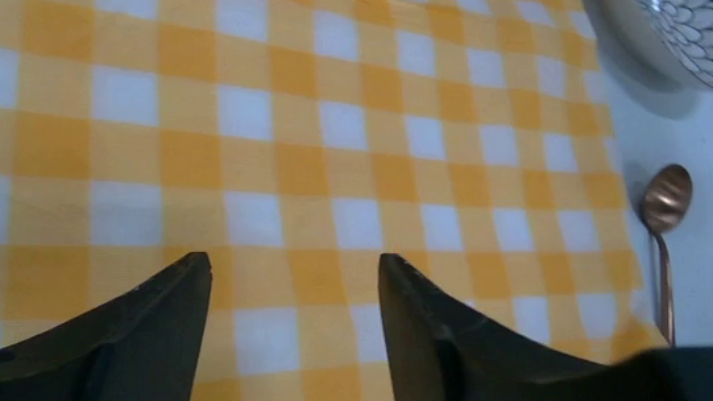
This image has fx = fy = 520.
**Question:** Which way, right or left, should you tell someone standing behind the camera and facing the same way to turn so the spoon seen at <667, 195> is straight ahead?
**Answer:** right

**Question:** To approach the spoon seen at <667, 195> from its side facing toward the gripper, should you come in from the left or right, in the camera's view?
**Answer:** left

